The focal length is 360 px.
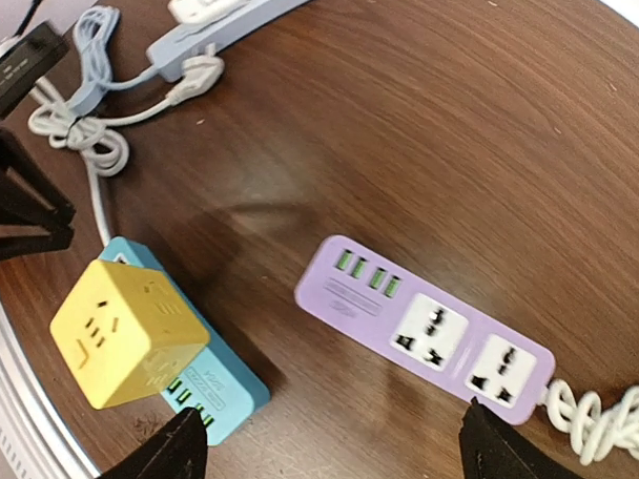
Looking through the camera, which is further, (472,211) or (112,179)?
(112,179)

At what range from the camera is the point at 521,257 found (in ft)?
0.71

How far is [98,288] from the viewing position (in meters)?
0.16

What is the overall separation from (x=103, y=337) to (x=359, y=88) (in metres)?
0.25

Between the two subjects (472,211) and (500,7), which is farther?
(500,7)

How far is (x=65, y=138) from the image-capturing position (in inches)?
11.68

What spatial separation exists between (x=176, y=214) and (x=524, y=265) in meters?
0.26

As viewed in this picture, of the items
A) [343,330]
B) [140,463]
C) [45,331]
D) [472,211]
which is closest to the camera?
[140,463]

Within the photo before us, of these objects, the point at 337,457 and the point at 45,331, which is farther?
the point at 45,331

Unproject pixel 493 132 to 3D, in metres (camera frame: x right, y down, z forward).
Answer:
(0.132, -0.081, 0.241)

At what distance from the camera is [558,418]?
0.541 ft

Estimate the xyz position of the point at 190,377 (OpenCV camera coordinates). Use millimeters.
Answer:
(-80, 85, 200)

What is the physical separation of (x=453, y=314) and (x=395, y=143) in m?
0.13

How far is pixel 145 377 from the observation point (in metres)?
0.16

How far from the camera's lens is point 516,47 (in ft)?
0.84

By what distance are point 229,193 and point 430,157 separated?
0.492 feet

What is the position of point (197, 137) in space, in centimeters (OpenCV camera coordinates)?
(-10.3, -8.6, 28.0)

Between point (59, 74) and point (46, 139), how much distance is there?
111 mm

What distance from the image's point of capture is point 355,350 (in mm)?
220

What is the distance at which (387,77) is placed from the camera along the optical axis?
266mm

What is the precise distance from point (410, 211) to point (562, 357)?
0.492ft

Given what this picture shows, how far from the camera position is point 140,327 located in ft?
0.49

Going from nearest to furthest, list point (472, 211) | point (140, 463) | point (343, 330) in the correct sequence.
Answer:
point (140, 463), point (343, 330), point (472, 211)
